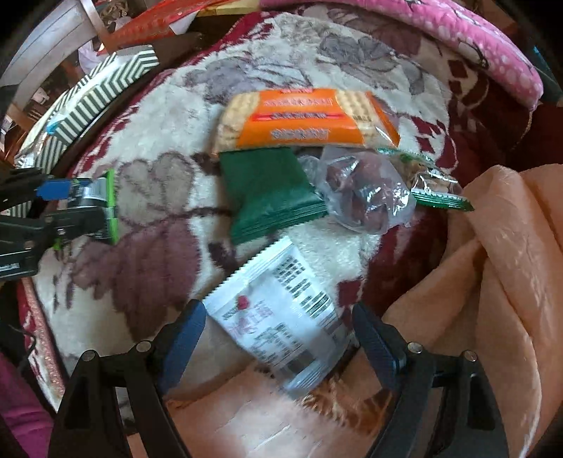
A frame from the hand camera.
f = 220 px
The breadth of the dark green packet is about 0.048 meters.
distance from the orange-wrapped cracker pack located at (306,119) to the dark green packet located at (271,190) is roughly 0.050 meters
